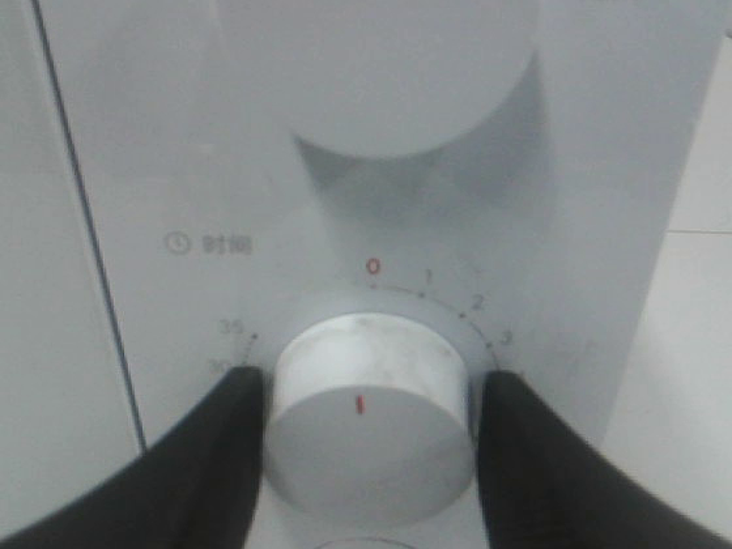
camera depth of the spot at <234, 407> - 99 mm
depth reading for the timer knob @ <370, 426> - 105 mm
shallower of the spot at <237, 254> and the spot at <38, 445> - The spot at <237, 254>
camera-to-spot at <215, 369> distance - 119 mm
dist the spot at <234, 407> to the timer knob @ <370, 426> - 22 mm
direct distance the spot at <215, 369>–the spot at <54, 247> - 34 mm
distance from camera to the spot at <439, 405> - 103 mm
the spot at <54, 247> depth from viewpoint - 106 mm
